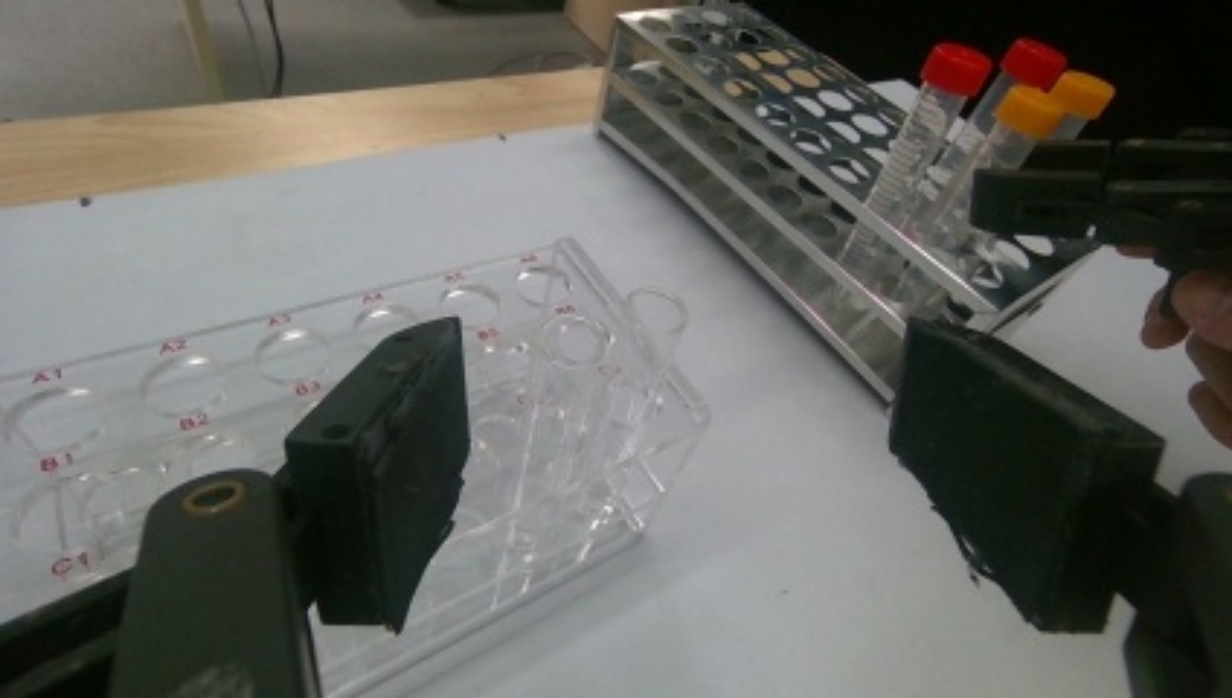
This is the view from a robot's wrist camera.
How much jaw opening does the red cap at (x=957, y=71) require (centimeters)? Close to 2.1 centimeters.
